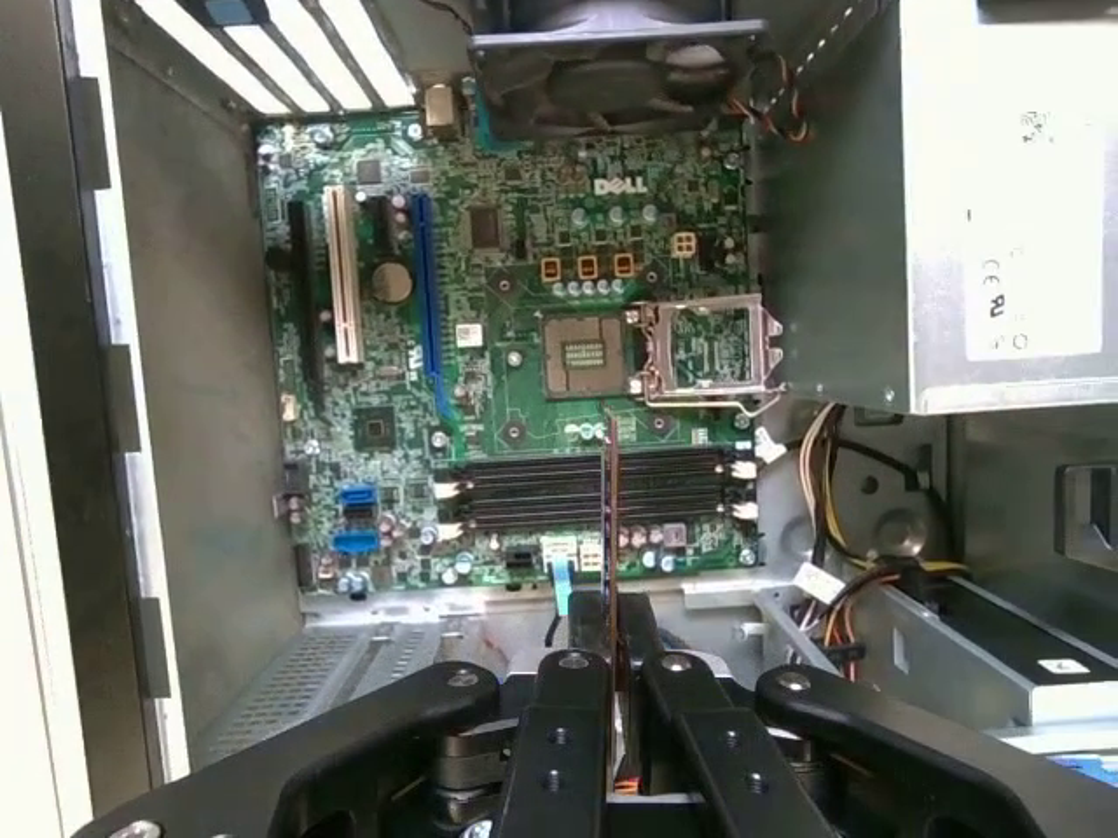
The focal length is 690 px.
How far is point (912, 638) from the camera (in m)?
0.30
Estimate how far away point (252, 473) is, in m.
0.33
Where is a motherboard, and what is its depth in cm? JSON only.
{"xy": [460, 278], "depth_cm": 35.1}
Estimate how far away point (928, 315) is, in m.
0.21
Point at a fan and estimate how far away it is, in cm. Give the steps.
Pixel: (568, 68)
Edge pixels: (477, 69), (746, 69)
Size in pixels = 746 - 477 = 269 px
Physical size ≈ 9.1 cm
Depth = focal length × physical size / size in pixels = 690 × 9.1 / 269 = 23.3 cm
